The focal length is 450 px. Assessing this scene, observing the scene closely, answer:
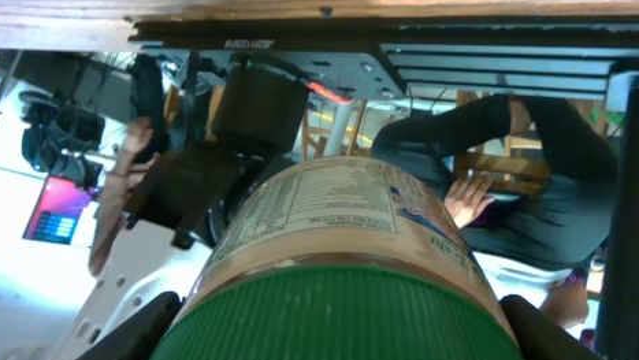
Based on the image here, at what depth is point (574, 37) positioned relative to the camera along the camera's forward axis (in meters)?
0.214

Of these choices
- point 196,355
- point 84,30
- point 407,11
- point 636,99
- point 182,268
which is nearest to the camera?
point 196,355

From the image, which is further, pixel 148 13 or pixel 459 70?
pixel 148 13

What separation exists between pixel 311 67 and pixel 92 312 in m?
0.206

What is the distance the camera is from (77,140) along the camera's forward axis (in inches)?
162.25

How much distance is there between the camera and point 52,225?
4420 millimetres

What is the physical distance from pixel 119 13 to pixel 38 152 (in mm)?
4311

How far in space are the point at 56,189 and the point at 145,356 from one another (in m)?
4.962

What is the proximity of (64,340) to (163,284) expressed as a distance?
55 mm

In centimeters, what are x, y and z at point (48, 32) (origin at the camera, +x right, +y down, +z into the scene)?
(-32.0, -17.6, 53.9)

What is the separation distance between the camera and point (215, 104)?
1.141 ft

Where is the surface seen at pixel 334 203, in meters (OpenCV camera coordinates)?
(0.003, 0.005, 0.090)

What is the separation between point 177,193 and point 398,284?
235 mm

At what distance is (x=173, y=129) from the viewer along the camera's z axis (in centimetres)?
32.6

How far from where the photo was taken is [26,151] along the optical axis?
13.220 feet

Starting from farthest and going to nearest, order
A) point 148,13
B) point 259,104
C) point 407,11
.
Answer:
point 148,13
point 259,104
point 407,11

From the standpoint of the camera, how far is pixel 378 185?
0.098m

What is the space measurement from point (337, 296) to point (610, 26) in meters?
0.221

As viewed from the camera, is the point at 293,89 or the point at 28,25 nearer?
the point at 293,89

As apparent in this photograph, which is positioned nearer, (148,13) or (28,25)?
(148,13)

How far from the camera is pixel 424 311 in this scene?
64 millimetres

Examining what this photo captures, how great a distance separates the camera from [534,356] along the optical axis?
0.238ft

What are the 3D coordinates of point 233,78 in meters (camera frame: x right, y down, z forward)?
(-0.063, -0.076, 0.332)
